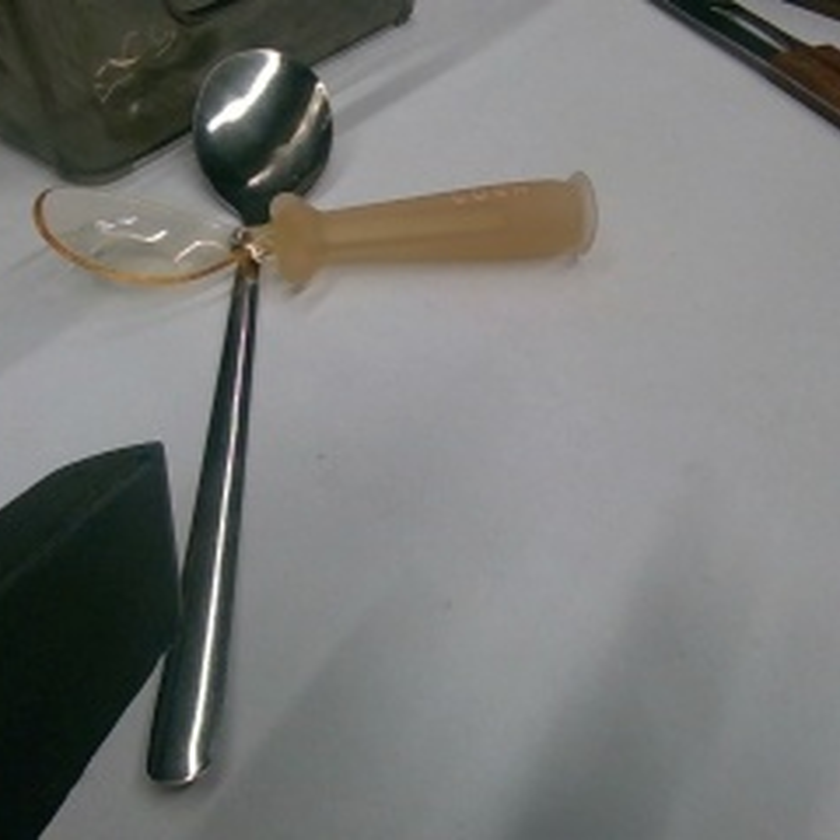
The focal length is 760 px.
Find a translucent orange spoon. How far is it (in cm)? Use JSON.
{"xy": [134, 239], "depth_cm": 18.6}
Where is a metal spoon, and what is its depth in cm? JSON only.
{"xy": [260, 113], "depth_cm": 19.7}
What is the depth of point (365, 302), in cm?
18.3
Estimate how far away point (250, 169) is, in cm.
19.6
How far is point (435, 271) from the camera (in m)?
0.193
